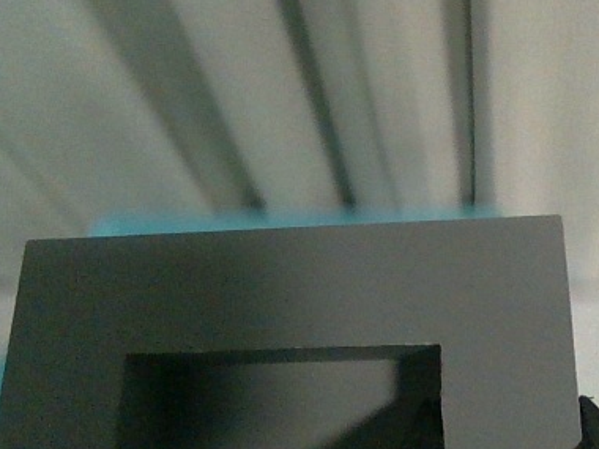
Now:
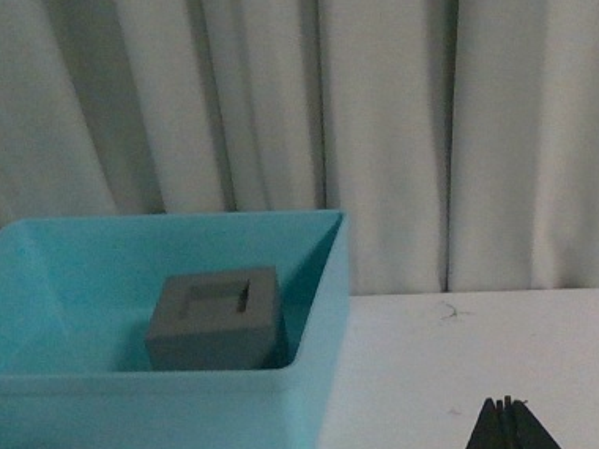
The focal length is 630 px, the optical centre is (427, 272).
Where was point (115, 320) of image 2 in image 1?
hidden
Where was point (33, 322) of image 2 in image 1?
hidden
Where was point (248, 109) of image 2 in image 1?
[363, 90]
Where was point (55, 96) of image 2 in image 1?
[101, 78]
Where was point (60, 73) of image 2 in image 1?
[100, 45]
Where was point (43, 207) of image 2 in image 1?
[118, 200]
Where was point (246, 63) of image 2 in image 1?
[358, 30]
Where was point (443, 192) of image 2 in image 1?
out of view
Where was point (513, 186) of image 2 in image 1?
out of view
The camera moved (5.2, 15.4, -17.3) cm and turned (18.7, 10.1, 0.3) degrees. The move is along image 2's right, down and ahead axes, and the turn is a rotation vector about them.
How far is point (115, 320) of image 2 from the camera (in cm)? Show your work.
Same point in image 1: hidden, so can't triangulate
Depth by eye ≈ 62.1 cm
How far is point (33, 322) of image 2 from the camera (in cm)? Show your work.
Same point in image 1: hidden, so can't triangulate
Depth by eye ≈ 59.6 cm
